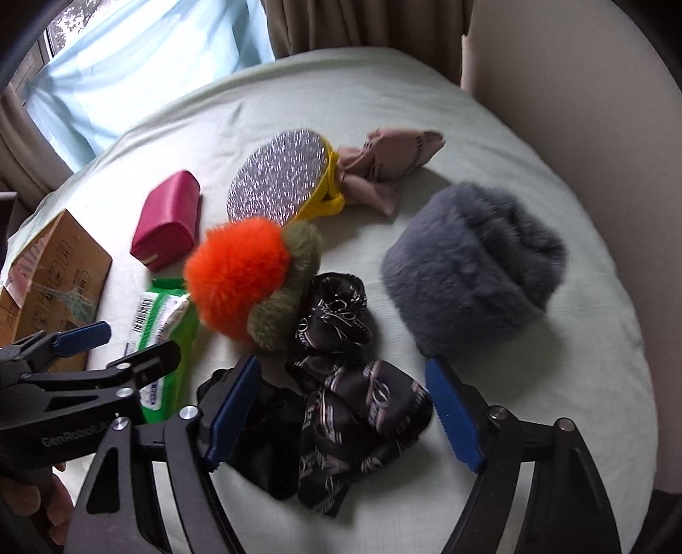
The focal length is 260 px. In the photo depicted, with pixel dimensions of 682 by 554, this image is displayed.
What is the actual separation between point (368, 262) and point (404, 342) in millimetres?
56

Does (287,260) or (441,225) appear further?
(287,260)

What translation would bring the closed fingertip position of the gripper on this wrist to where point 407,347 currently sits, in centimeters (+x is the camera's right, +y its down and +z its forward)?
(3.4, -0.6, 0.6)

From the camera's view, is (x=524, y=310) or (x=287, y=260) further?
(x=287, y=260)

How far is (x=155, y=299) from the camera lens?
0.148 meters

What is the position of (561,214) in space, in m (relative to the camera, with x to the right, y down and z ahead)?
(0.196, -0.067, 0.165)

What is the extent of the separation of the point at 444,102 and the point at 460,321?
0.345 meters

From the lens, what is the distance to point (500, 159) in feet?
0.674

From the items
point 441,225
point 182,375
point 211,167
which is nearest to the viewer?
point 441,225

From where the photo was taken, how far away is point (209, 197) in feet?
0.747

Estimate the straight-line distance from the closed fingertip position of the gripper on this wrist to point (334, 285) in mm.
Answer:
39

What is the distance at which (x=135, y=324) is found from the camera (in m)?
0.142

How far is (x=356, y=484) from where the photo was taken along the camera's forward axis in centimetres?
10.3

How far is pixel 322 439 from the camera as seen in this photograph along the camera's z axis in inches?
3.53

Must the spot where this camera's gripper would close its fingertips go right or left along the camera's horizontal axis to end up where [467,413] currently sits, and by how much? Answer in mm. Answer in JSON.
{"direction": "right", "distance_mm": 40}

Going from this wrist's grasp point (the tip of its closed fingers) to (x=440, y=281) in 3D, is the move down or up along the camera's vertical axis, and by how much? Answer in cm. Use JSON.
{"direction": "up", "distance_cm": 4.0}

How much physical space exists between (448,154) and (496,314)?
195 mm

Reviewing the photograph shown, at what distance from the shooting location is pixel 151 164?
0.307 m

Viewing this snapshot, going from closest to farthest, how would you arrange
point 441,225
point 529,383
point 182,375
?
point 441,225 < point 529,383 < point 182,375

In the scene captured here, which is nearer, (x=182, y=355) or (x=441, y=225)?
(x=441, y=225)

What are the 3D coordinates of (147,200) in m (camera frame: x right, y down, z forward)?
(-0.196, -0.090, 0.199)

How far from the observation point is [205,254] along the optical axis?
12.1 cm

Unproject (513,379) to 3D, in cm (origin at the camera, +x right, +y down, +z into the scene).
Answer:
(9.5, 5.0, 11.6)

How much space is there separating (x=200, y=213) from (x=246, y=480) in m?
0.225

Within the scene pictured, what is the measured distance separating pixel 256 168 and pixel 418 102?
25.3cm

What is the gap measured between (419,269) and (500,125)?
0.307 m

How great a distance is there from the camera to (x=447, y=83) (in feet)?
1.062
